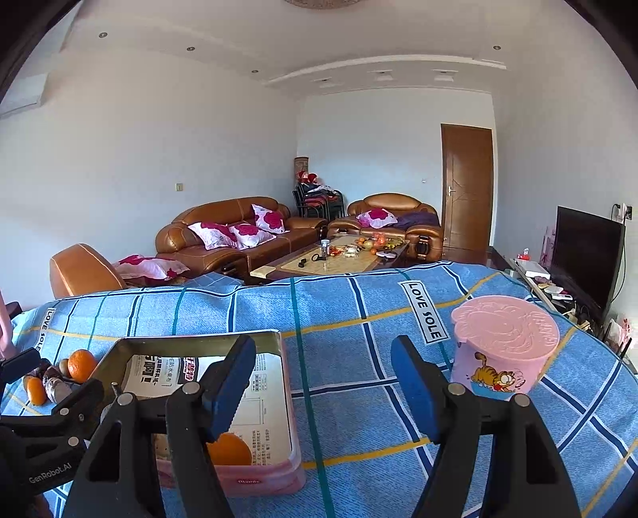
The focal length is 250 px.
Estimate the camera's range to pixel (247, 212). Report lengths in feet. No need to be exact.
Roughly 10ft.
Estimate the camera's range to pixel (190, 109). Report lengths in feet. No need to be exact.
Roughly 7ft.
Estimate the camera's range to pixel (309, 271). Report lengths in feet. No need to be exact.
Roughly 5ft.
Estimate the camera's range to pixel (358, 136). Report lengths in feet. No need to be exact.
Roughly 12ft.
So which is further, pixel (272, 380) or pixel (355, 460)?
The more distant is pixel (272, 380).
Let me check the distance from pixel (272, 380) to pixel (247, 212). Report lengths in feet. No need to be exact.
Straight line: 10ft.
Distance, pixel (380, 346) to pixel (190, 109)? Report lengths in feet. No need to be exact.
Approximately 11ft.
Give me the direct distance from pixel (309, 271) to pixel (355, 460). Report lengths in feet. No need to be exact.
I get 5ft.
